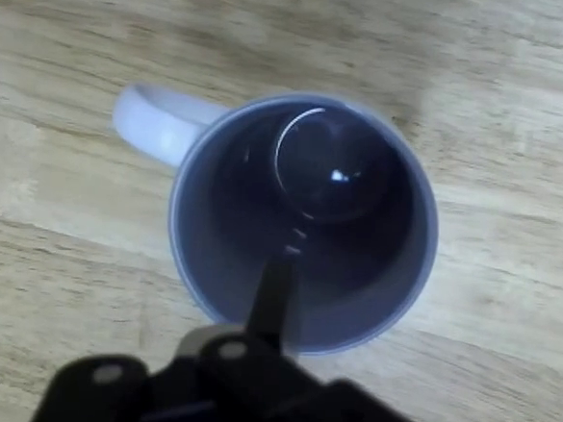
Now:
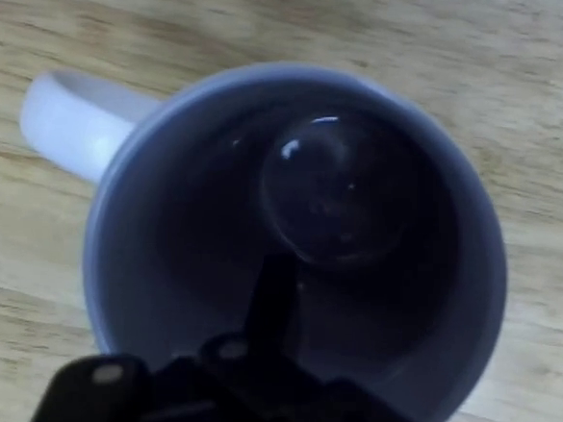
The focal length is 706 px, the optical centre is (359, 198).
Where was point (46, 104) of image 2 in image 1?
[131, 109]
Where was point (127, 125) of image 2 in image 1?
[188, 126]
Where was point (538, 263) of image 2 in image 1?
[484, 219]
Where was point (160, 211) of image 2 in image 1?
[209, 183]
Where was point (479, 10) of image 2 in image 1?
[440, 24]
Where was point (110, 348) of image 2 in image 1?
[186, 272]
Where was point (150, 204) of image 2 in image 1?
[204, 178]
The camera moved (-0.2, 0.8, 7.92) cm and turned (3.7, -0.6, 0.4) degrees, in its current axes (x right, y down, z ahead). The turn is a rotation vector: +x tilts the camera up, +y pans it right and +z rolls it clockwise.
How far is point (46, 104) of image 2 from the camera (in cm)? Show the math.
Match in image 1: (131, 109)
Lens distortion: small
With the camera's turn undone = (131, 109) rotated by (-3.7, 0.6, -0.4) degrees = (140, 157)
Shift in x = 140 - 46 = 94 px
Pixels from centre = 140 - 359 = -219 px
Depth = (focal length * move right - pixels from centre * move ahead) / shift = (706 * (-0.2) - (-219) * 7.92) / 94 = (-141.2 - (-1734.48)) / 94 = 1593.28 / 94 = 16.9 cm
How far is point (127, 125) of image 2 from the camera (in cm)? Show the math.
Match in image 1: (188, 126)
Lens distortion: small
With the camera's turn undone = (188, 126) rotated by (-3.7, 0.6, -0.4) degrees = (196, 173)
Shift in x = 196 - 127 = 69 px
Pixels from centre = 196 - 359 = -163 px
Depth = (focal length * move right - pixels from centre * move ahead) / shift = (706 * (-0.2) - (-163) * 7.92) / 69 = (-141.2 - (-1290.96)) / 69 = 1149.76 / 69 = 16.7 cm
